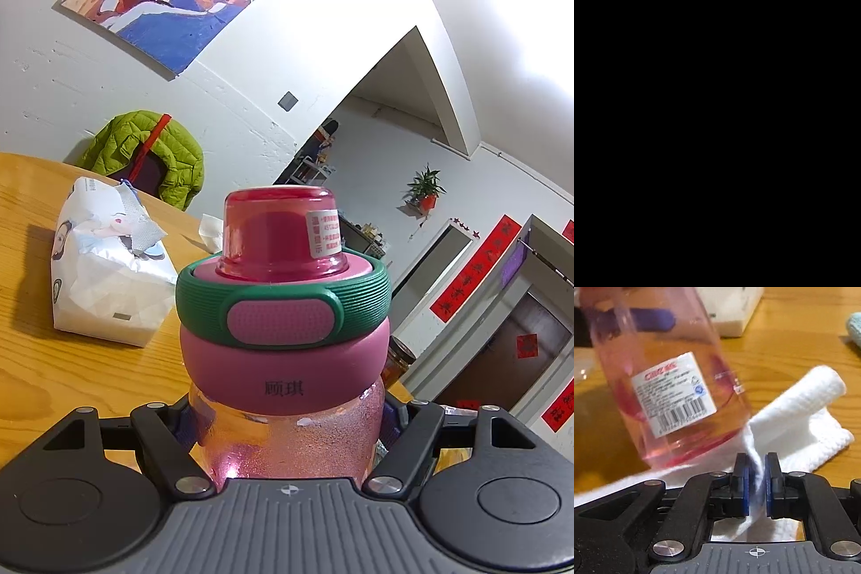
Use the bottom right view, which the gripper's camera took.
Prompt: Would you say the surface at <675, 509> sits under 50 mm away from the camera? Write 1 for yes and 0 for no.
Response: 0

Prompt: What's the depth to the surface at <763, 314>?
Response: 389 mm.

Prompt: Work out whether the surface at <830, 507> or the surface at <596, 392> is the more distant one.
Response: The surface at <596, 392>.

Prompt: Which is more close to camera, the surface at <760, 424> or the surface at <604, 487>?
Response: The surface at <760, 424>.

